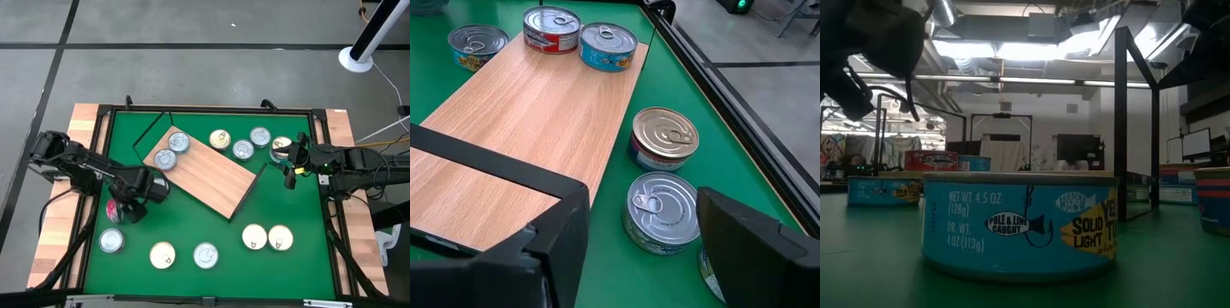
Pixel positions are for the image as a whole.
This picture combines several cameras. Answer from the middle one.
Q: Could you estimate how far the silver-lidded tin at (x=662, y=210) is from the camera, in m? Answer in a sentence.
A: The z-distance from the camera to the silver-lidded tin at (x=662, y=210) is 0.302 metres.
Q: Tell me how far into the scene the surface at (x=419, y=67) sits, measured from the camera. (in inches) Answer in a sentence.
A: Measured from the camera, the surface at (x=419, y=67) is 16.3 inches away.
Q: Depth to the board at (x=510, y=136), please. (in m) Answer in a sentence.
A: The z-distance from the camera to the board at (x=510, y=136) is 0.303 metres.
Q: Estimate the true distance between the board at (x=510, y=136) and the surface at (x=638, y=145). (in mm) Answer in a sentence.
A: The vector from the board at (x=510, y=136) to the surface at (x=638, y=145) has a length of 148 millimetres.
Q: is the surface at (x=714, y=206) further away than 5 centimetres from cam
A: yes
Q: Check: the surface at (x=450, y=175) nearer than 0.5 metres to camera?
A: yes
